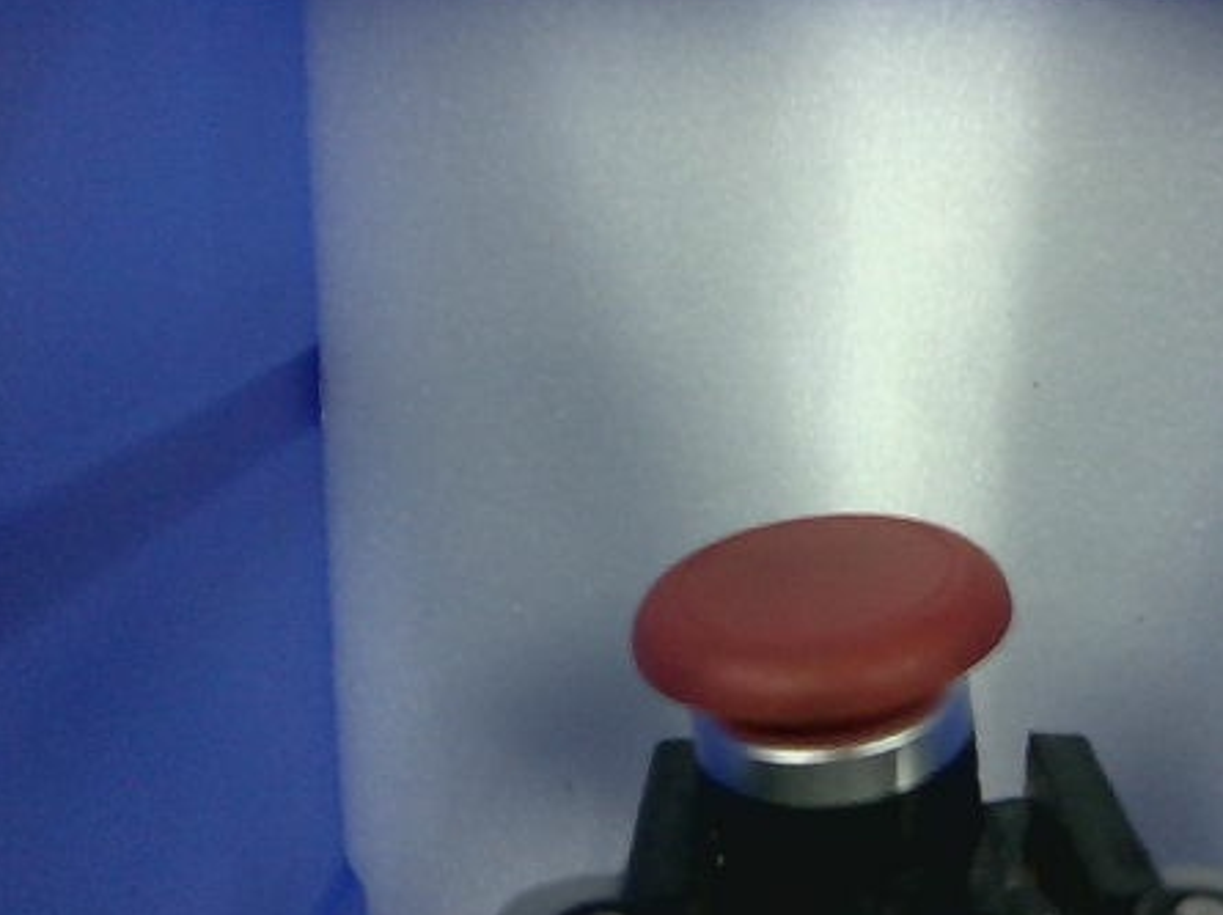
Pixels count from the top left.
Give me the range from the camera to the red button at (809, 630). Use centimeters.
About 13.3 cm.
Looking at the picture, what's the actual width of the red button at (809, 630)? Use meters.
The red button at (809, 630): about 0.041 m.
